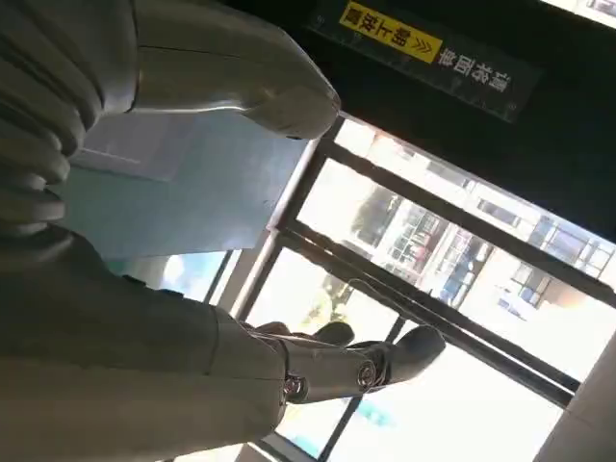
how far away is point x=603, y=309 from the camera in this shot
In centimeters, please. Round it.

216

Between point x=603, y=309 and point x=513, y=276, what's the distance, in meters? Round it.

0.50

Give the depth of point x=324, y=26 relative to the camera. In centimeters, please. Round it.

37

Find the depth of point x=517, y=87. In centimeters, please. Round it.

32

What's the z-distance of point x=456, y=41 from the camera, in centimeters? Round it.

33

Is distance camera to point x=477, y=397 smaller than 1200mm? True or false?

false

